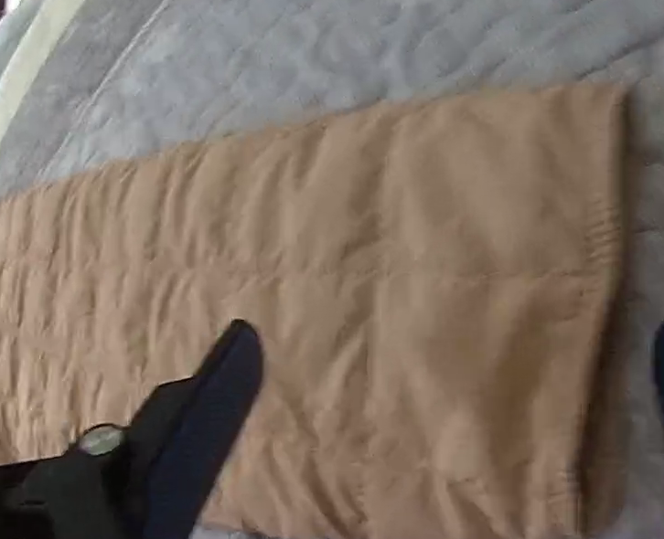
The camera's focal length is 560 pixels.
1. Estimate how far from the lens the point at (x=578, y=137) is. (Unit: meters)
Roughly 0.117 m
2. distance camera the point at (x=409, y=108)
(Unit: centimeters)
Roughly 14.9 cm
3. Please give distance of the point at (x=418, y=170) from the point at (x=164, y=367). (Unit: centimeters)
Roughly 12.6 cm
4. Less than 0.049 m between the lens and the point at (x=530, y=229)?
Nope
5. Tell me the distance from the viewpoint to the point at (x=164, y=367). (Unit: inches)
Roughly 8.1 in
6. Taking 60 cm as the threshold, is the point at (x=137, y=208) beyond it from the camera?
Nope
